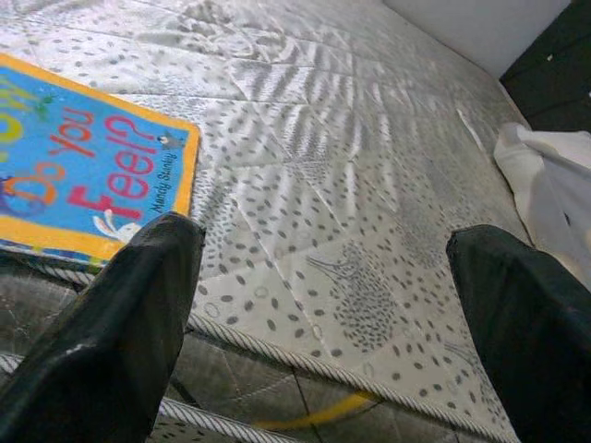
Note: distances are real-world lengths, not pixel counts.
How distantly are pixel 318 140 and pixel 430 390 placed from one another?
0.298 meters

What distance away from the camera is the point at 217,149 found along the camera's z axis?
35.9cm

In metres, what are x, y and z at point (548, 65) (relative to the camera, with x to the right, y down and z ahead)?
(0.796, -0.489, 1.182)

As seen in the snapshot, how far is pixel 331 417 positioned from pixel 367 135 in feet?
1.286

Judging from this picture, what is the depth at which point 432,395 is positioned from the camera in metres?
0.298

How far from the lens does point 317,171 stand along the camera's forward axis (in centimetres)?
41.8

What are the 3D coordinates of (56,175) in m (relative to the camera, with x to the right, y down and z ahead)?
(-0.167, -0.029, 0.255)

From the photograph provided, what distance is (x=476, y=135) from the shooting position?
0.840 m

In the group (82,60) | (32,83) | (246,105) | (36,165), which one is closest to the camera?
(36,165)

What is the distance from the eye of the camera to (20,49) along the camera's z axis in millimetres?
320

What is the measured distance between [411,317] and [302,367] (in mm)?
133

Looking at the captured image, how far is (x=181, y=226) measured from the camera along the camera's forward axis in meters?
0.089

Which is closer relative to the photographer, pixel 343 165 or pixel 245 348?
pixel 245 348

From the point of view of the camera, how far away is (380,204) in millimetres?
442

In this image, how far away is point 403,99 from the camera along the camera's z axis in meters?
0.736

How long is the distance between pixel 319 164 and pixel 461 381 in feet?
0.847

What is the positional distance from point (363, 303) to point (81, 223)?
0.739 ft

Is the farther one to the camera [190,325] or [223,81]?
[223,81]

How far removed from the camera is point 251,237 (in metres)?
0.309

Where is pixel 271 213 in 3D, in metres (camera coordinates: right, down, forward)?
(-0.024, -0.004, 0.339)

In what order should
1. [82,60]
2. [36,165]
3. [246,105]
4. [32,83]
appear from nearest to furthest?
[36,165], [32,83], [82,60], [246,105]

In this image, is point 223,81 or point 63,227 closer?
point 63,227

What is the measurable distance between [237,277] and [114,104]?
192mm
